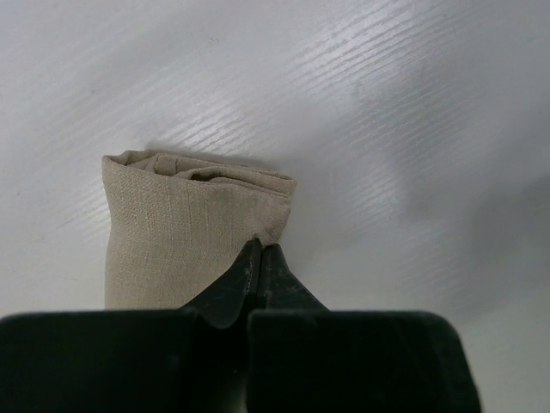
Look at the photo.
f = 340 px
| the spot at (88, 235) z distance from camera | 17.7 cm |
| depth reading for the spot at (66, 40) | 15.2 cm |
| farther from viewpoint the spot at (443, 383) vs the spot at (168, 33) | the spot at (168, 33) |
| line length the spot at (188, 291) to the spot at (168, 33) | 12.2 cm |
